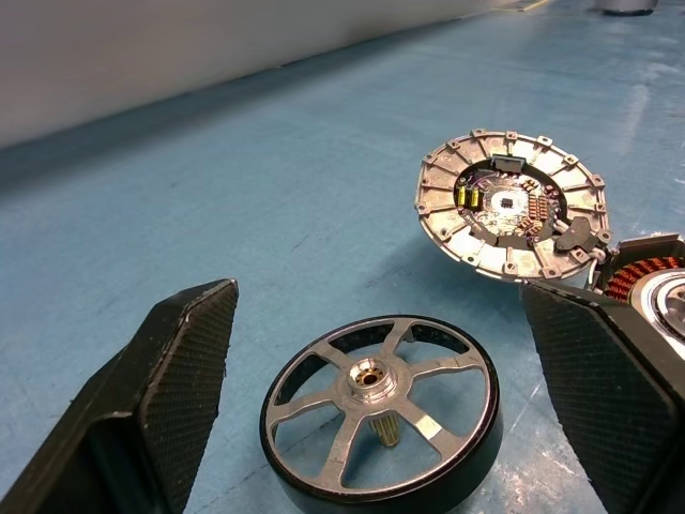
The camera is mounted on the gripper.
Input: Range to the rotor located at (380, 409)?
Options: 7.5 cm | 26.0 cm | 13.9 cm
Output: 13.9 cm
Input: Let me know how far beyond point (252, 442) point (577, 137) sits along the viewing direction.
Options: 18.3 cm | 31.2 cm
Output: 18.3 cm
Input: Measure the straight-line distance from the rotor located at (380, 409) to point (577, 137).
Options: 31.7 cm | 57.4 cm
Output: 31.7 cm
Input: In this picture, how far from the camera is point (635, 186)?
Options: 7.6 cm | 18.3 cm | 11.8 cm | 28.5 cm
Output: 28.5 cm
